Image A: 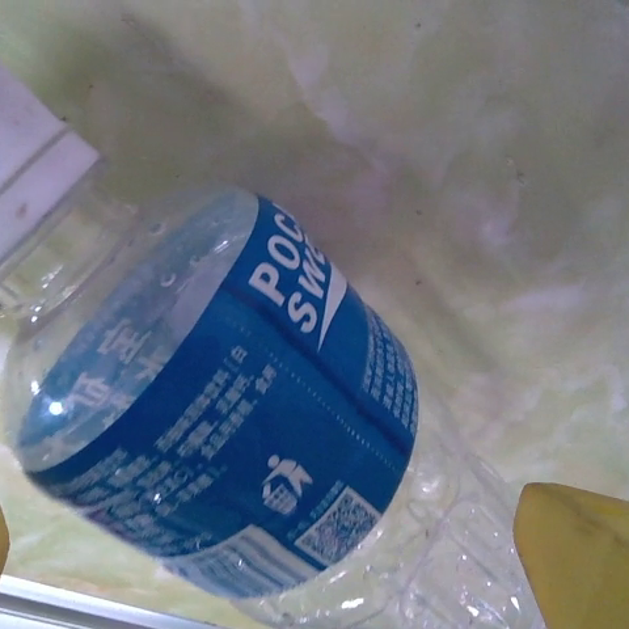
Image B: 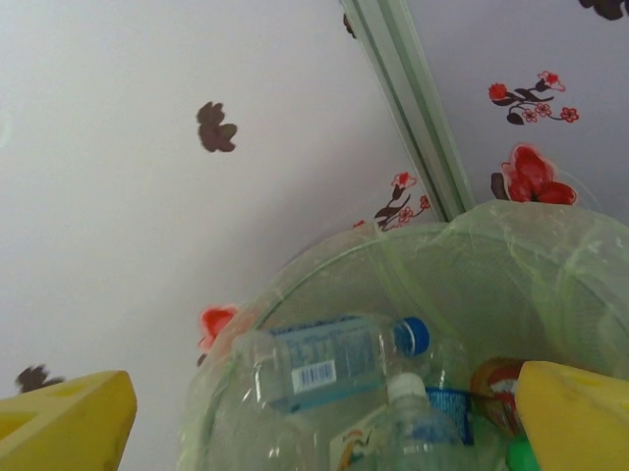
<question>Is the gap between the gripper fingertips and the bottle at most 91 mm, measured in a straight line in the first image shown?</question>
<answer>yes</answer>
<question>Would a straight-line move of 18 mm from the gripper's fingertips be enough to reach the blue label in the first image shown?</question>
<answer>no</answer>
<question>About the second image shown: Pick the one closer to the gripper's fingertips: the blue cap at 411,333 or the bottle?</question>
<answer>the bottle</answer>
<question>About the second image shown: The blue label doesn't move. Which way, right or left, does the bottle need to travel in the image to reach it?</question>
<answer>right</answer>
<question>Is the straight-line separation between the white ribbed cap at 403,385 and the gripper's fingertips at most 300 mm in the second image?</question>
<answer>yes</answer>
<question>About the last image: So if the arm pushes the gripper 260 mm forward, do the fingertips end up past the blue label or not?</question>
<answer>yes</answer>
